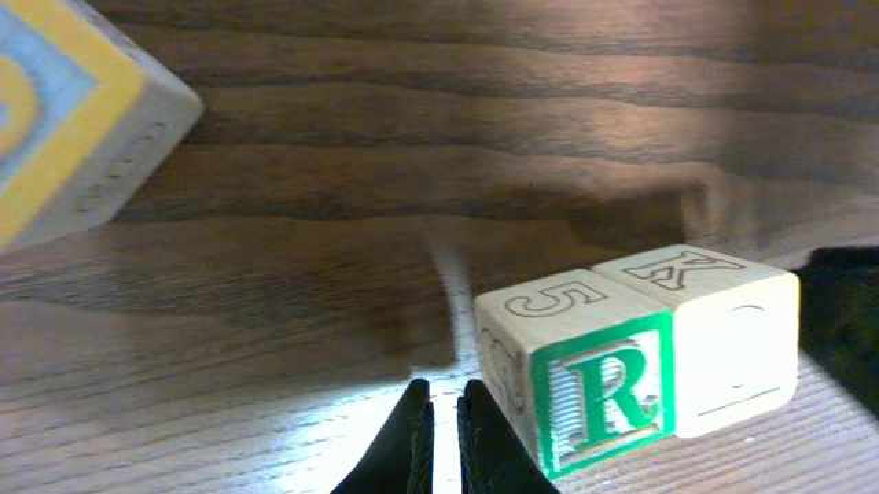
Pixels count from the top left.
Input: From the viewpoint of someone looking back toward the camera, is the yellow cube seen at (99, 111) left of the block seen at (731, 295)?
Output: no
Input: If the yellow cube seen at (99, 111) and the block seen at (731, 295) swapped places, would the yellow cube seen at (99, 111) end up farther left in the picture?
Output: no
Input: In a Cartesian frame with y pointing up over the image, would subtracting the y of the yellow cube seen at (99, 111) from the y of the block seen at (731, 295) give a positive or negative number?
Output: negative
